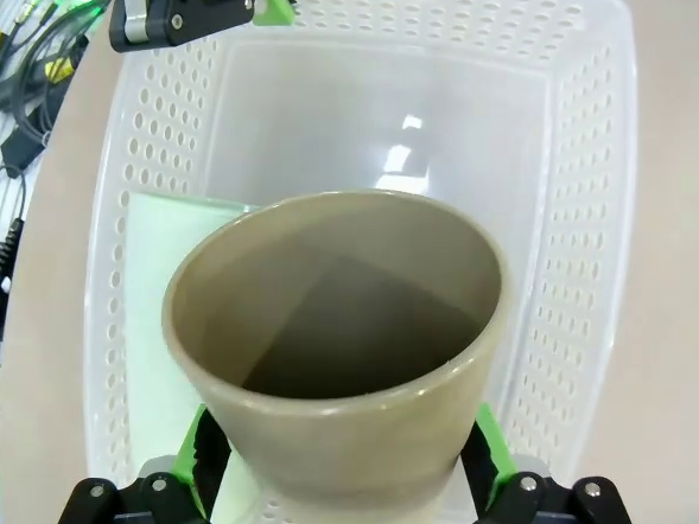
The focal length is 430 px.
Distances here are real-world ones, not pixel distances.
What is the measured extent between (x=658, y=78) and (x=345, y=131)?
24.4 centimetres

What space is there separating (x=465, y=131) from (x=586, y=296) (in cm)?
11.8

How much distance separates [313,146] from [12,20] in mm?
660

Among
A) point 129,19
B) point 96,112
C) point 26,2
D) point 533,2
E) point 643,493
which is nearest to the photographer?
point 129,19

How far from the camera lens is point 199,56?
209mm

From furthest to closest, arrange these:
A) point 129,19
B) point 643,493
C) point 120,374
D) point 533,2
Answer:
1. point 643,493
2. point 120,374
3. point 533,2
4. point 129,19

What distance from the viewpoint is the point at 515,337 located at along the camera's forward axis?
22.1cm

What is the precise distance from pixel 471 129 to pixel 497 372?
13.7cm

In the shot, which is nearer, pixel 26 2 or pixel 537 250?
pixel 537 250

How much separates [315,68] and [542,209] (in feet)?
0.512

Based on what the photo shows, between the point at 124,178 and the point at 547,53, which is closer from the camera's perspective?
the point at 124,178

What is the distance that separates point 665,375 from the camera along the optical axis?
22.0 centimetres

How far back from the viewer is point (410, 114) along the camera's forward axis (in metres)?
0.238

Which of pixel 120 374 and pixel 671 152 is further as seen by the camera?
pixel 671 152

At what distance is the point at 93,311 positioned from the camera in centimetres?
15.9

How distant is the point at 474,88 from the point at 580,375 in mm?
163

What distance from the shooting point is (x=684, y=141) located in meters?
0.239

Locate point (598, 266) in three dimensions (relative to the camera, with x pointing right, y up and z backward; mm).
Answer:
(99, -1, -152)

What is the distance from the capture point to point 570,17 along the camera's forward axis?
0.152m

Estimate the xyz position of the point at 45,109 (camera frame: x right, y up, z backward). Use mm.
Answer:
(-366, 191, -409)

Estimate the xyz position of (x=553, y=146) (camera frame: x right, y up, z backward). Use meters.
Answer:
(0.111, 0.064, -0.212)

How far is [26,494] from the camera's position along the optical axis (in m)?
0.234

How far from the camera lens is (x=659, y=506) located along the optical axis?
0.206m
